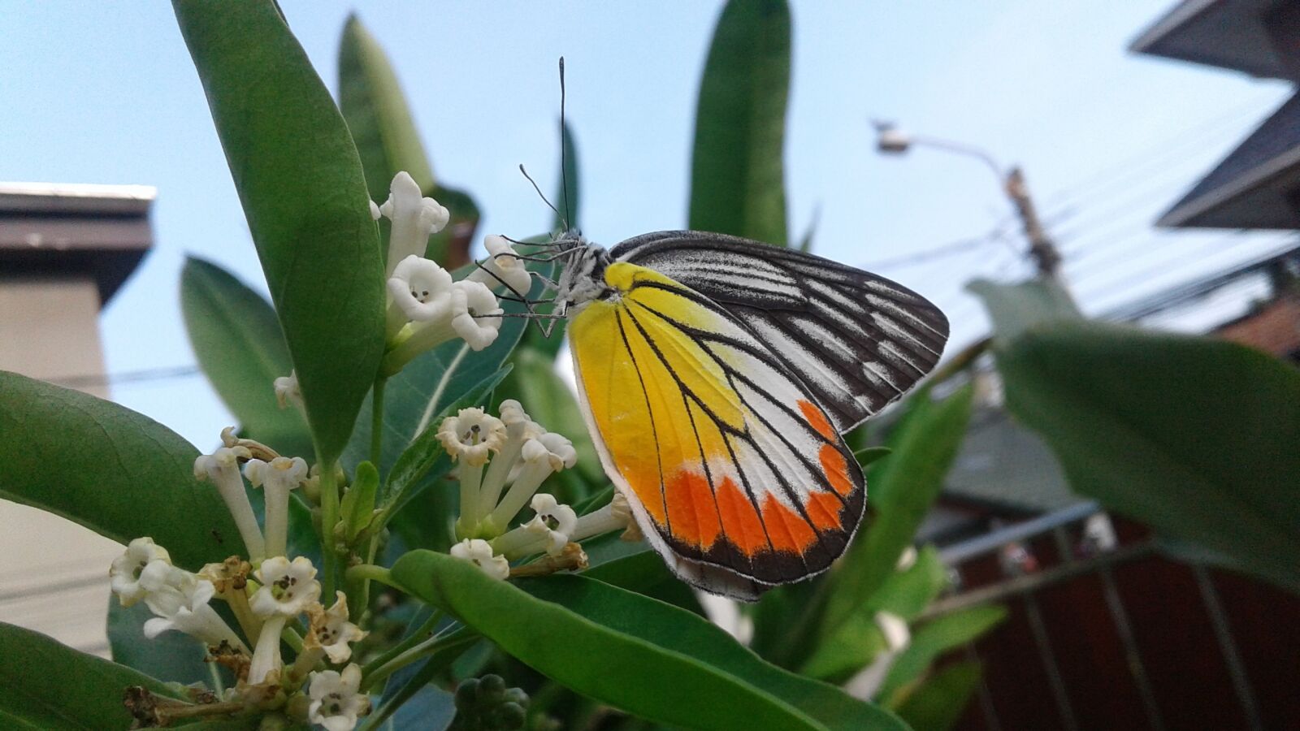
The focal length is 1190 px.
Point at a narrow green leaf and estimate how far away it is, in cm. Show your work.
Pixel: (634, 649)
Endpoints: (393, 571), (900, 727)
Apparent size = √((900 - 393)² + (727 - 571)²) = 530 px
Real size ≈ 5.0 cm
Depth = focal length × real size / apparent size = 1190 × 5.0 / 530 = 11.2 cm
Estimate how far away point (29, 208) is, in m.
0.148
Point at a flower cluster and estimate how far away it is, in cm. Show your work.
Pixel: (255, 596)
Endpoints: (195, 460), (333, 728)
Apparent size = √((333 - 195)² + (728 - 460)²) = 301 px
Real size ≈ 3.1 cm
Depth = focal length × real size / apparent size = 1190 × 3.1 / 301 = 12.3 cm
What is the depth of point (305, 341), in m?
0.127
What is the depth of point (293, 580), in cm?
12.6
